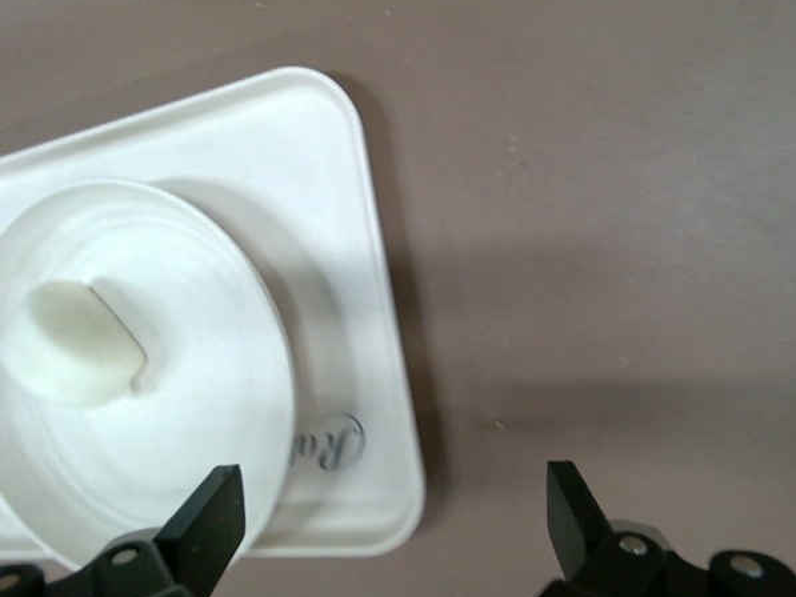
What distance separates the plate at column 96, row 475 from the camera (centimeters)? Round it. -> About 29 cm.
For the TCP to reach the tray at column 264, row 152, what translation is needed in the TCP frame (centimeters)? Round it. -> Left 7 cm, then up 11 cm, then forward 9 cm.
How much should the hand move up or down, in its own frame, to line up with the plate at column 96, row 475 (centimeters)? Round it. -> Down 6 cm.
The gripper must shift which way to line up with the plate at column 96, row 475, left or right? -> Left.
